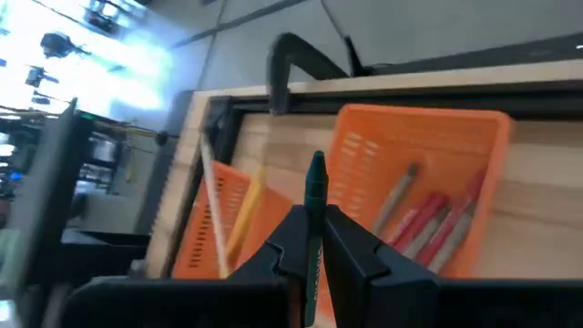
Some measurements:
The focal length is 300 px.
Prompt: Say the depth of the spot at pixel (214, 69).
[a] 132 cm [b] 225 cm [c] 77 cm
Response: [b] 225 cm

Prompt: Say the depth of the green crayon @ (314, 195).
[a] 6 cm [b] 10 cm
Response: [b] 10 cm

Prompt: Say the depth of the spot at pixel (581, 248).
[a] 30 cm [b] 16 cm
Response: [b] 16 cm

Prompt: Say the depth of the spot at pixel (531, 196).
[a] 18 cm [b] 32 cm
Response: [a] 18 cm

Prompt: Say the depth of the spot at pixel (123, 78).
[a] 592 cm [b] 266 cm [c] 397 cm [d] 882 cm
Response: [c] 397 cm

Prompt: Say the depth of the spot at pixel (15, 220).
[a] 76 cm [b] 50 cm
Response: [a] 76 cm

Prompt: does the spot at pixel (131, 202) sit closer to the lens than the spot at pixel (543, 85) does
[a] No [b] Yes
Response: [a] No

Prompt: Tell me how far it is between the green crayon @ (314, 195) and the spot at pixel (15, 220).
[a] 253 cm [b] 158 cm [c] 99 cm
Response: [c] 99 cm

